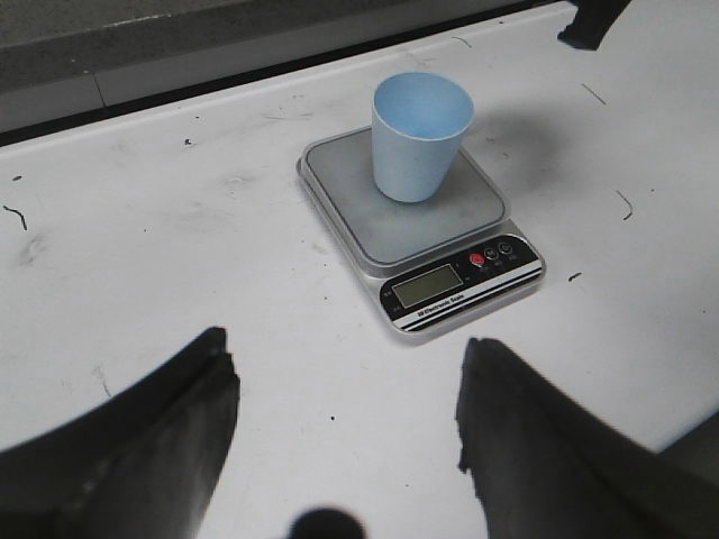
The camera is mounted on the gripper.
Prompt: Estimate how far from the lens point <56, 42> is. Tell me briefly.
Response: In camera coordinates, point <56, 42> has a depth of 45.8 centimetres.

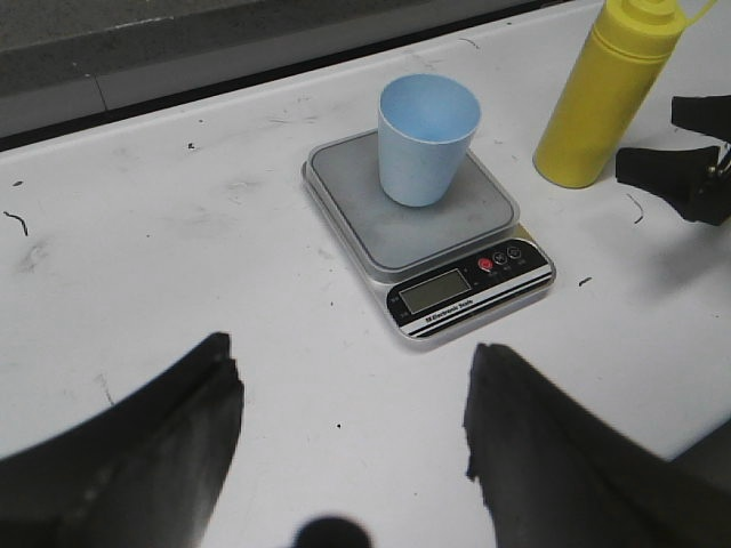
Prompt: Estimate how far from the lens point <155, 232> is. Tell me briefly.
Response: In camera coordinates, point <155, 232> has a depth of 46.8 centimetres.

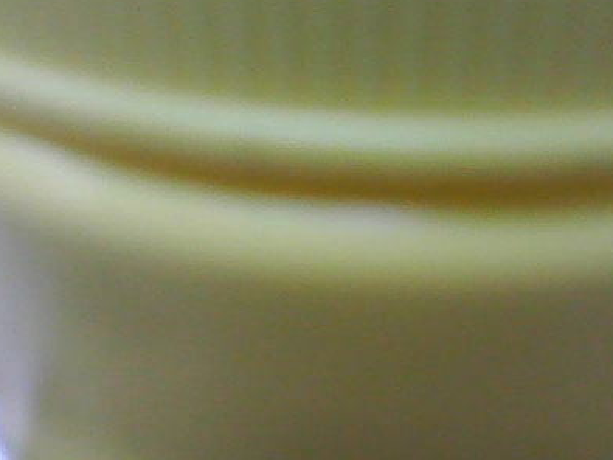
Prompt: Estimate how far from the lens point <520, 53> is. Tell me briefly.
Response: In camera coordinates, point <520, 53> has a depth of 9.8 centimetres.

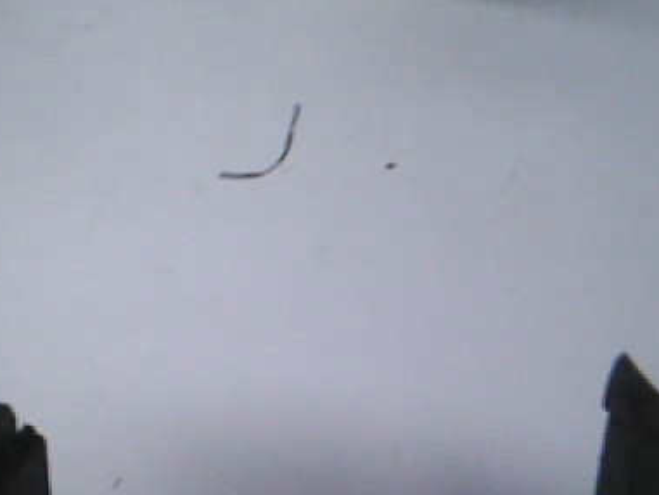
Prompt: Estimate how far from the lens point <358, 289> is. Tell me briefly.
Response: In camera coordinates, point <358, 289> has a depth of 27.7 centimetres.

